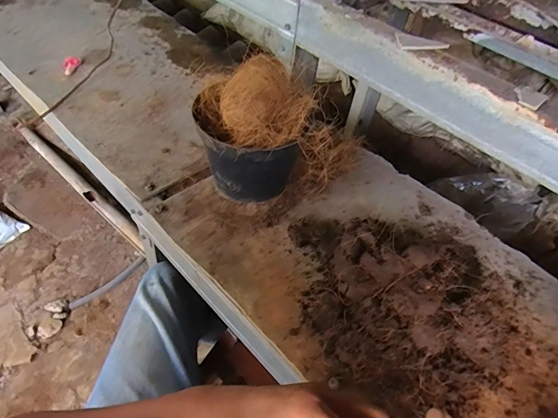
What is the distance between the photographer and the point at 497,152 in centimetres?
46.7

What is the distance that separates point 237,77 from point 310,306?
1.036 ft

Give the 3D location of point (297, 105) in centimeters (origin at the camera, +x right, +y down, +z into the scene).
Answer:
(2.6, -14.2, 52.0)

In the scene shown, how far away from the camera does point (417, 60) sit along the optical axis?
1.578 feet

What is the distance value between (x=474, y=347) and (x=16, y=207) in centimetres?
152.5

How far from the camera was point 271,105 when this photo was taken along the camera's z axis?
0.498 meters

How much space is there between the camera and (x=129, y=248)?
1.225 meters

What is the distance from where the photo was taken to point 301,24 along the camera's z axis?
1.922 ft

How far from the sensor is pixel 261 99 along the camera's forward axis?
48.8 cm

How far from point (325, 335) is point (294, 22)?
1.545 ft

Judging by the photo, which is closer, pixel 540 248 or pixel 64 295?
pixel 540 248

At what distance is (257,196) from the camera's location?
58.8 centimetres

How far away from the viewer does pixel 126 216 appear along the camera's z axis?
1259 millimetres

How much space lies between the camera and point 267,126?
496mm

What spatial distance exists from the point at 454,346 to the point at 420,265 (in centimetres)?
10.6

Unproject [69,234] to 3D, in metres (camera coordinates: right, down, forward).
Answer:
(-0.709, 0.085, 1.281)

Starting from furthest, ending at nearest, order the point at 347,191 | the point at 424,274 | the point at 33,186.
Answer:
the point at 33,186 → the point at 347,191 → the point at 424,274

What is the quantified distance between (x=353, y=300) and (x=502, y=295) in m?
0.224

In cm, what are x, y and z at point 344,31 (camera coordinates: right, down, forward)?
(9.3, -25.3, 54.0)

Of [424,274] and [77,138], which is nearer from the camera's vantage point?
[424,274]

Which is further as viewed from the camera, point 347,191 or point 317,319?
point 347,191

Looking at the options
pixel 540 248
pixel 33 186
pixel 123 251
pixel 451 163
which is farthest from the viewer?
pixel 33 186

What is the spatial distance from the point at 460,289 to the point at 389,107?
0.789 metres
